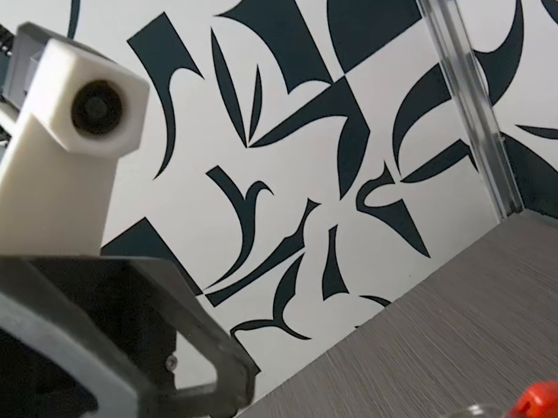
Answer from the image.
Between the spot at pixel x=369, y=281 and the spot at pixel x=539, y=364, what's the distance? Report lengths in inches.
12.1 in
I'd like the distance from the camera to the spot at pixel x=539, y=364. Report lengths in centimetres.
42.3 cm
